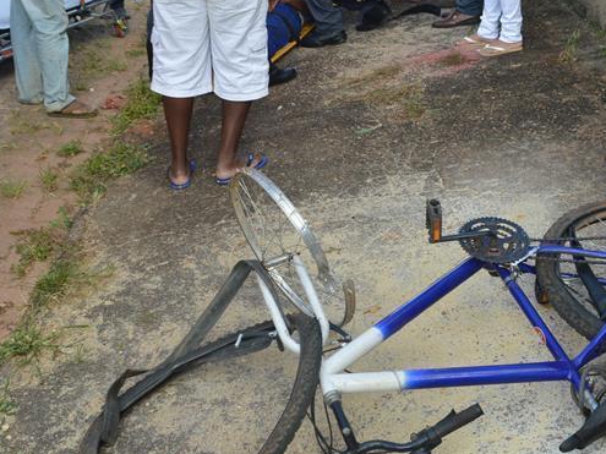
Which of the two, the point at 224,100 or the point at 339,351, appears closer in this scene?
the point at 339,351

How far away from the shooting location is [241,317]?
3715mm

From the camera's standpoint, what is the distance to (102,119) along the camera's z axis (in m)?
6.08

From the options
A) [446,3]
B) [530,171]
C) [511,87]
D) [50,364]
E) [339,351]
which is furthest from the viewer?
[446,3]

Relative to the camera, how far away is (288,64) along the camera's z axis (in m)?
6.53

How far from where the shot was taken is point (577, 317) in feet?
10.2

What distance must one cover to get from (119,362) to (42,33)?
9.83 ft

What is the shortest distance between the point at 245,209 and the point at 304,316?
0.63m

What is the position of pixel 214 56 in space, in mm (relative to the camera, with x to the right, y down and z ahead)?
(-451, -872, 4709)

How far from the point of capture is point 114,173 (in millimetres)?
5158

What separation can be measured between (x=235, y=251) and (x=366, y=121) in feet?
4.98

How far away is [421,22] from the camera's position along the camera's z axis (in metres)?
6.96

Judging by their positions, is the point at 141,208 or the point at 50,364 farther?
the point at 141,208

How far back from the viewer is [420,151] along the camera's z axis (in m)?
4.87

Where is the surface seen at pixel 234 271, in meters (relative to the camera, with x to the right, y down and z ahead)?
(-0.23, 0.15, 3.12)

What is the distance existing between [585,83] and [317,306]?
3.11 meters

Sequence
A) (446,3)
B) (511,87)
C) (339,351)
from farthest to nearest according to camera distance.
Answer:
(446,3)
(511,87)
(339,351)

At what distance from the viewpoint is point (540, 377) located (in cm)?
274

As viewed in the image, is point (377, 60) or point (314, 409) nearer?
point (314, 409)

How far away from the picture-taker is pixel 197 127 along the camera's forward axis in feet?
18.5

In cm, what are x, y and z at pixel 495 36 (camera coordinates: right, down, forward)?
(130, -129, 618)

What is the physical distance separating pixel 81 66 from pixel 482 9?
304 centimetres

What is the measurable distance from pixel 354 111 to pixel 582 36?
5.57 ft
